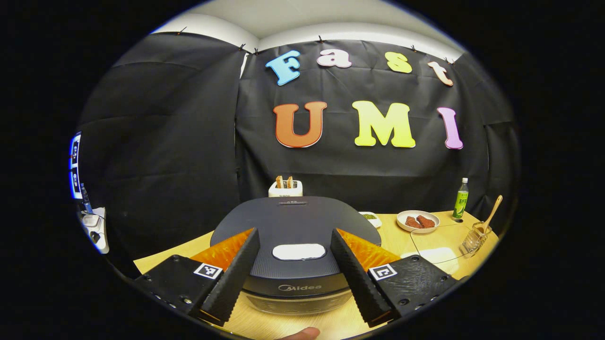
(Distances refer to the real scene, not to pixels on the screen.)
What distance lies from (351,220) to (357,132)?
653mm

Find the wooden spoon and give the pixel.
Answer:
(492,212)

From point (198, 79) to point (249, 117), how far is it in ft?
1.535

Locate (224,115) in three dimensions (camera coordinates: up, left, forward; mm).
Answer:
(387, 470, 773)

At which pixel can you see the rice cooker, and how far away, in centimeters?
[295,245], 13.9 centimeters

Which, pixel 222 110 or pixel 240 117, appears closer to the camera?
pixel 222 110

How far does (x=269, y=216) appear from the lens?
0.207m

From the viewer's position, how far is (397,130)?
0.656 m

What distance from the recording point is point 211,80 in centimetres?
64.3

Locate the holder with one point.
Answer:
(475,238)

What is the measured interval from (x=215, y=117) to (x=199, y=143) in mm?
203

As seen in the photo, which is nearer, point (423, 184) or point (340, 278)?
point (340, 278)

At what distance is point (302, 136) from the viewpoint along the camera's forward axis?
0.793 metres

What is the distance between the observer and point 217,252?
8.9 centimetres

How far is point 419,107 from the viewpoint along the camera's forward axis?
59.3 centimetres

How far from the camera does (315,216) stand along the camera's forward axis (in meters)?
0.204

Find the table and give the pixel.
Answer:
(425, 245)

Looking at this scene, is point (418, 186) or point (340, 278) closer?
point (340, 278)

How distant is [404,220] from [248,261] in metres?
0.621

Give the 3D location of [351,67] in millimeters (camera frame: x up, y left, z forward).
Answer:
(730, -305, 680)

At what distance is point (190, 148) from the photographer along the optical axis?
2.114 feet
